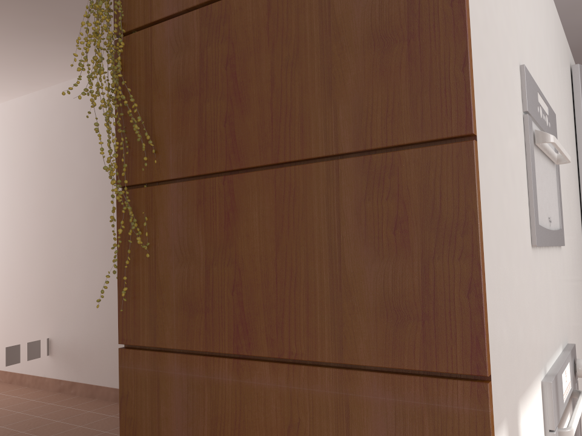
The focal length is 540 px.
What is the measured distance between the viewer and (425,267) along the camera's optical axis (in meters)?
0.93

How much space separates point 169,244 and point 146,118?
12.7 inches

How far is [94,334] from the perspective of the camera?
13.3ft

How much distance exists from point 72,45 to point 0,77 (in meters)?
0.98

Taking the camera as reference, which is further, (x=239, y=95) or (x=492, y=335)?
(x=239, y=95)

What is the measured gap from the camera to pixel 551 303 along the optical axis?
1.54m

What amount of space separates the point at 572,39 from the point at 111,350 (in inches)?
159

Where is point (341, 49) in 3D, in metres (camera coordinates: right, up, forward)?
(0.10, 0.33, 1.04)

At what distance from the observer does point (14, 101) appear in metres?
4.75

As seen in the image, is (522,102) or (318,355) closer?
(318,355)

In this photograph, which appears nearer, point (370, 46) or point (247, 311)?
point (370, 46)

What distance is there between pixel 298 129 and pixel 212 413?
2.12 feet

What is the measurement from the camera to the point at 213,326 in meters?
1.19

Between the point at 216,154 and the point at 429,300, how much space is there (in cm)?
57

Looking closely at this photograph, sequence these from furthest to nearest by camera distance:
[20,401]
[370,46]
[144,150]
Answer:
[20,401] > [144,150] > [370,46]

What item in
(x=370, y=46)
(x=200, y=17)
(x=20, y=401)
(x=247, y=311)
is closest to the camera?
(x=370, y=46)

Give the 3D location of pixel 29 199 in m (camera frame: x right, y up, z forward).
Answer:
(-2.23, 0.16, 4.57)

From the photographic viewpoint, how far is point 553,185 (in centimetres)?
169

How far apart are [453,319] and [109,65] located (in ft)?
12.4

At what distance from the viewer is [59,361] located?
14.0 feet

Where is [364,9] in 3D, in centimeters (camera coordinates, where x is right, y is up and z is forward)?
(14, 40, 102)

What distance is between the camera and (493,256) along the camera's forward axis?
0.96m

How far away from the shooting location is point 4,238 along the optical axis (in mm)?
4755
